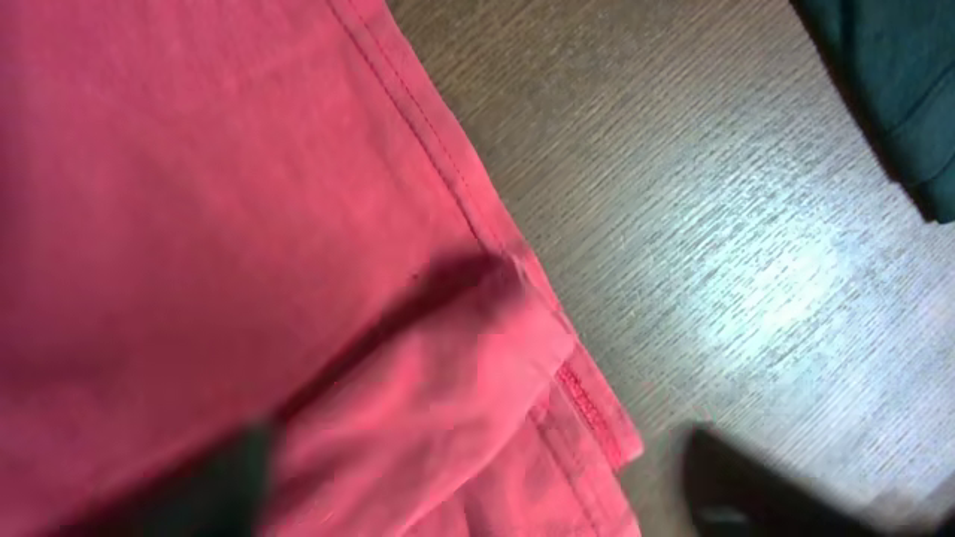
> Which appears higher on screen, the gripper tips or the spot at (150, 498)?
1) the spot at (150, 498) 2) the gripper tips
2
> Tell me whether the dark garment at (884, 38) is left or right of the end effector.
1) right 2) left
1
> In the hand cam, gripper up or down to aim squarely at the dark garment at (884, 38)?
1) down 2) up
2
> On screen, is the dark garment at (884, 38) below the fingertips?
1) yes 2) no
2
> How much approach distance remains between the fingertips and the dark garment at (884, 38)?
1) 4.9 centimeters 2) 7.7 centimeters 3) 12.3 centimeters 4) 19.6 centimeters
3
